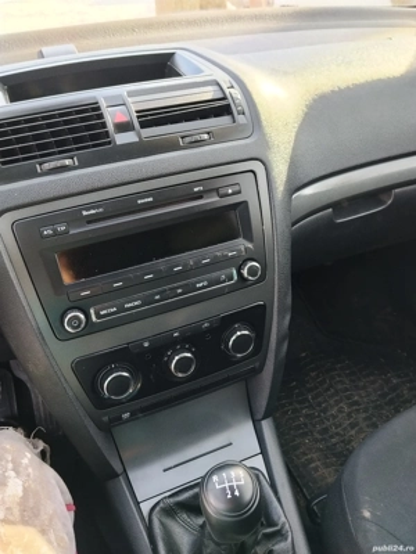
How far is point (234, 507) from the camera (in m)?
0.414
